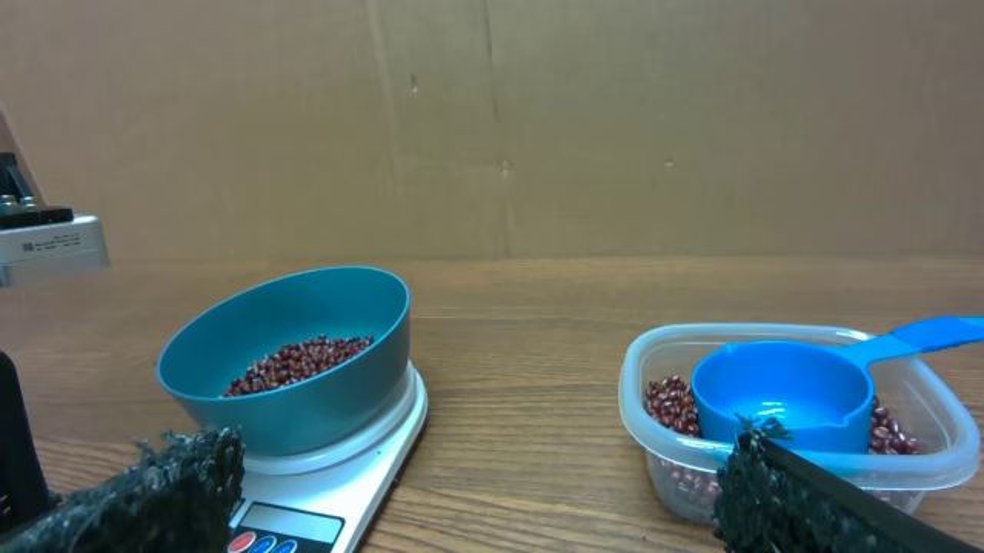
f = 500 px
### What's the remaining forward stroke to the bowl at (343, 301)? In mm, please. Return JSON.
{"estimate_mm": 301}

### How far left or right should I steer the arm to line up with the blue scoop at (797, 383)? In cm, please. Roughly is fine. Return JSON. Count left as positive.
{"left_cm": -19}

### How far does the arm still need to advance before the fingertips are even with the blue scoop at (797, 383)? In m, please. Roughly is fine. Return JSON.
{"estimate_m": 0.18}

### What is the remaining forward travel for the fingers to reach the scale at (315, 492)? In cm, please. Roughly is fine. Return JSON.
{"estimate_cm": 15}

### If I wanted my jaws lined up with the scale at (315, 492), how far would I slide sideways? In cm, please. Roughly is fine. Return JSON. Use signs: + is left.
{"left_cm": 11}

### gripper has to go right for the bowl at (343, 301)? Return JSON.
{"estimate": false}

